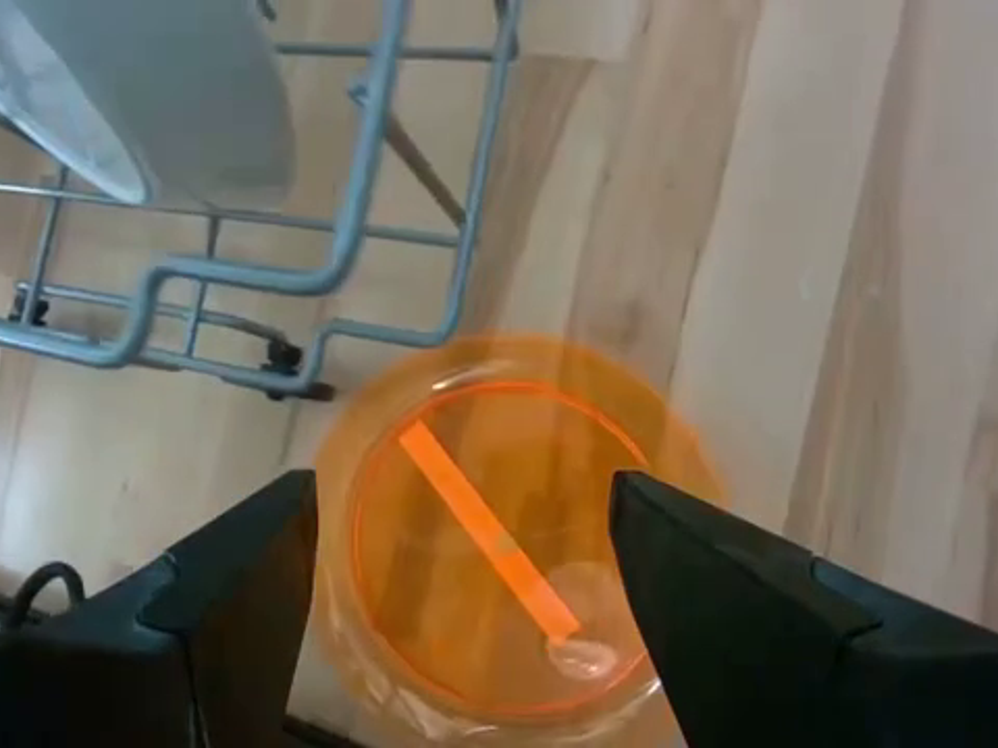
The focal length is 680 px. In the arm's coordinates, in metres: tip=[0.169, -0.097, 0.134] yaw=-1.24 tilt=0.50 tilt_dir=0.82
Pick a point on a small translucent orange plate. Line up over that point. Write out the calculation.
Small translucent orange plate: pixel (508, 526)
Spot straight below the gripper: (532, 466)
Error right in the picture ≈ -0.009 m
Error up in the picture ≈ -0.023 m
Picture right, in the arm's axes = (cos(yaw), sin(yaw)) = (cos(-1.24), sin(-1.24)) = (0.325, -0.946)
Picture up, in the arm's axes = (-sin(yaw), cos(yaw)) = (0.946, 0.325)
Move = error right · picture right + error up · picture up = -0.009 · (0.325, -0.946) + (-0.023) · (0.946, 0.325) = (-0.025, 0.001) m
Target = tip + move = (0.169, -0.097) + (-0.025, 0.001) = (0.144, -0.096) m
Distance to move = √((-0.025)² + 0.001²) = 0.025 m
Lined up to begin with (within 0.02 m)? 0.025 ≥ 0.02, so no
